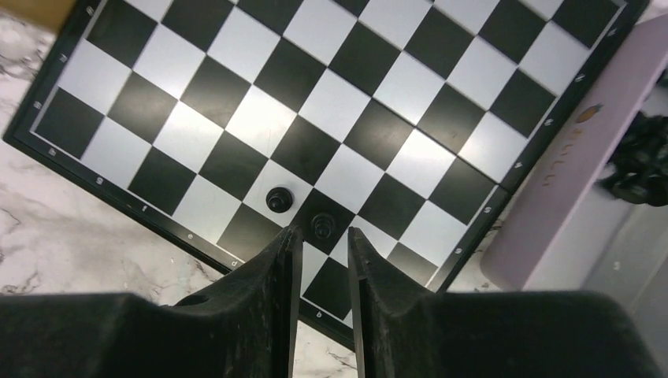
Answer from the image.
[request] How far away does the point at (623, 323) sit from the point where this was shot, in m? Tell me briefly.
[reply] The distance from the camera to the point at (623, 323) is 0.032 m.
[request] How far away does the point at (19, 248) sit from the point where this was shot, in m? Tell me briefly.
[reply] The distance from the camera to the point at (19, 248) is 0.226 m.
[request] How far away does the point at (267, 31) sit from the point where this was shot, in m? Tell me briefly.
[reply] The distance from the camera to the point at (267, 31) is 0.197 m.
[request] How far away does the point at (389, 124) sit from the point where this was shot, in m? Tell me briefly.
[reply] The distance from the camera to the point at (389, 124) is 0.206 m.
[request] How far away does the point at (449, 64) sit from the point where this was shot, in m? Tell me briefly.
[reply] The distance from the camera to the point at (449, 64) is 0.202 m.
